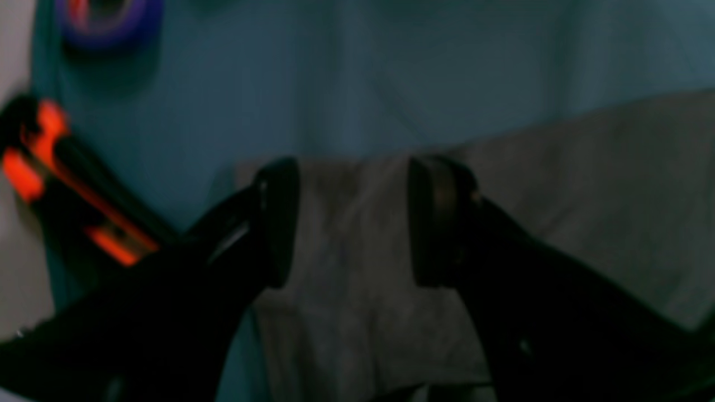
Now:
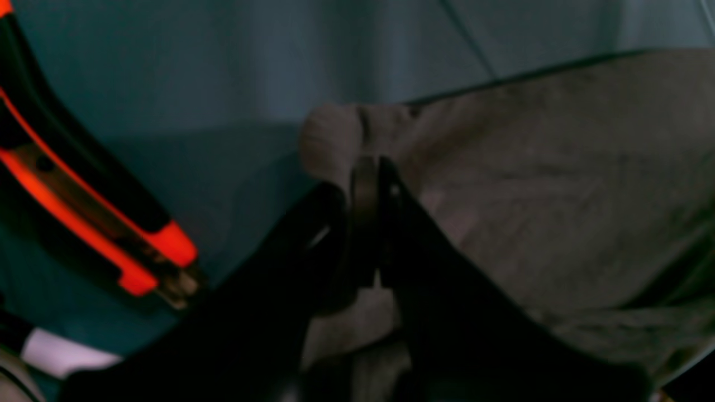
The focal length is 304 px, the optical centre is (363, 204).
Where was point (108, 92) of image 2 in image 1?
[163, 189]
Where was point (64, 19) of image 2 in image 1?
[142, 146]
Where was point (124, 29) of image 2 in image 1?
[176, 149]
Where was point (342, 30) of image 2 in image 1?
[320, 138]
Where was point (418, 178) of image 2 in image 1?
[388, 247]
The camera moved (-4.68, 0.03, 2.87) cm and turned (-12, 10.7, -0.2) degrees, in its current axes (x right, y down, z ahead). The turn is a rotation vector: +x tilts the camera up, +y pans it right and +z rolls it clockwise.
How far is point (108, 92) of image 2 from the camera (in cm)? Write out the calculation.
In image 1: (163, 189)
Lens distortion: small
With the camera's turn undone = (163, 189) rotated by (12, -10.7, 0.2) degrees = (59, 114)
Parallax in x = 59 - 108 = -49 px
Pixels from centre = 59 - 363 = -304 px
Depth = (focal length · move right - pixels from centre · move ahead) / parallax = (304 · (-4.68) - (-304) · 2.87) / (-49) = (-1422.72 - (-872.48)) / (-49) = -550.24 / (-49) = 11.2 cm
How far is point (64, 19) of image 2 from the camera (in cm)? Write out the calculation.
In image 1: (142, 146)
Lens distortion: too large to triangulate
Depth ≈ 10.4 cm
